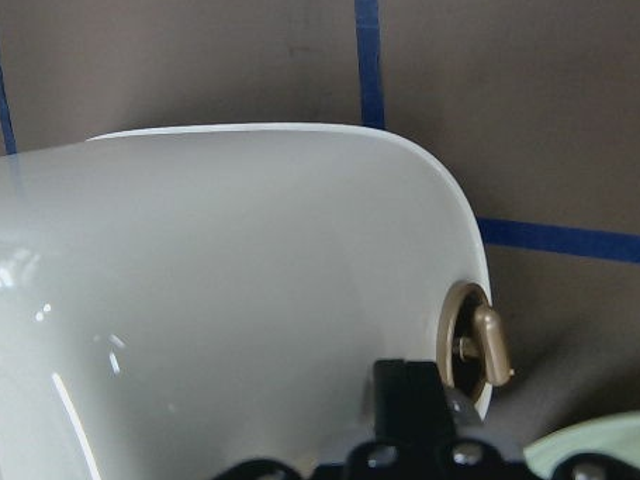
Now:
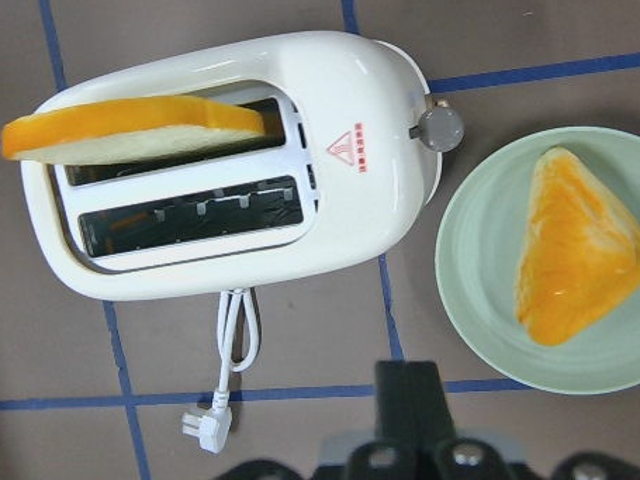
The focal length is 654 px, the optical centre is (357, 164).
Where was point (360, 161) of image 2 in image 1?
out of view
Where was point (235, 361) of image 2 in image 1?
out of view
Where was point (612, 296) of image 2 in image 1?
out of view
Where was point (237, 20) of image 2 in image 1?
[200, 49]
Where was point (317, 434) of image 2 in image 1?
out of view
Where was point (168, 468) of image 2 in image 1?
out of view
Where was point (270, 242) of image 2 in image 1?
out of view
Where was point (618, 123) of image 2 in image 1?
out of view
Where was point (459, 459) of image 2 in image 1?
on the gripper
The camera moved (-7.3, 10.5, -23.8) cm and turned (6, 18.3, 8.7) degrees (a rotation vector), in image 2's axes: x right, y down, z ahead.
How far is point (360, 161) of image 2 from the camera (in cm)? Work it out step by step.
In image 1: out of view, so can't triangulate
Depth ≈ 32.8 cm
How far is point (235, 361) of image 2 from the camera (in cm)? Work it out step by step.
In image 1: out of view, so can't triangulate
Depth ≈ 54.8 cm
